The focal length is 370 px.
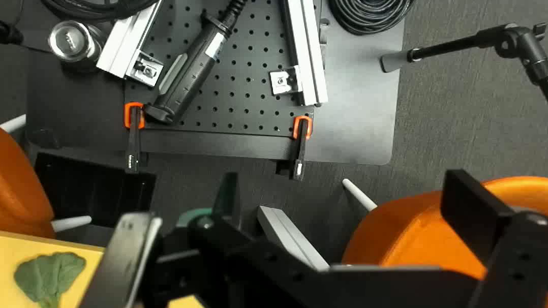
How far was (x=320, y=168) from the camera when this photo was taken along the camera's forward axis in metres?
1.57

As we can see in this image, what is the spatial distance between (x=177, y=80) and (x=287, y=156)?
0.25 m

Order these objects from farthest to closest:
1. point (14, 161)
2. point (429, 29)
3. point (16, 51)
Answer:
1. point (429, 29)
2. point (16, 51)
3. point (14, 161)

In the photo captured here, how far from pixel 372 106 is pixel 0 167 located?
32.85 inches

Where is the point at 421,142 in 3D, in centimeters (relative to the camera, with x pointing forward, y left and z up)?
(161.6, -64.1, 5.2)

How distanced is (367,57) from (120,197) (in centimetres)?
113.0

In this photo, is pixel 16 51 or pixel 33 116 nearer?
pixel 33 116

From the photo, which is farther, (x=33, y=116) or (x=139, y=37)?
(x=33, y=116)

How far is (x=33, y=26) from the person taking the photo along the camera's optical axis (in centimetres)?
64.1

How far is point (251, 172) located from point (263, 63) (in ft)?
2.92

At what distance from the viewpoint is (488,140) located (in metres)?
1.66

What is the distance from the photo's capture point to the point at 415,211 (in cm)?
100.5

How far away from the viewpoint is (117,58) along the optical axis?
24.59 inches

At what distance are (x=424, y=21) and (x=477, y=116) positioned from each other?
48.5cm

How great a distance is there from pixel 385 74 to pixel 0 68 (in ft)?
4.60

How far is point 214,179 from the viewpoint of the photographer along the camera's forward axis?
4.970 ft

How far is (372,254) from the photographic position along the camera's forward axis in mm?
1051

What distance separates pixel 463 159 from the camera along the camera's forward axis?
1.66 m

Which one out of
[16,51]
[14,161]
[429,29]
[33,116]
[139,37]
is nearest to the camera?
[139,37]

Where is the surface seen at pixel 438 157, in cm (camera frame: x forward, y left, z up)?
(163.6, -72.2, -1.4)

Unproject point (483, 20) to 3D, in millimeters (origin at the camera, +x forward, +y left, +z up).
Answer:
(1590, -902, 575)

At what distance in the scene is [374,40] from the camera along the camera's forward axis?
73.7 centimetres

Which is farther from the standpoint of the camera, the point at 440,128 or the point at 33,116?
the point at 440,128
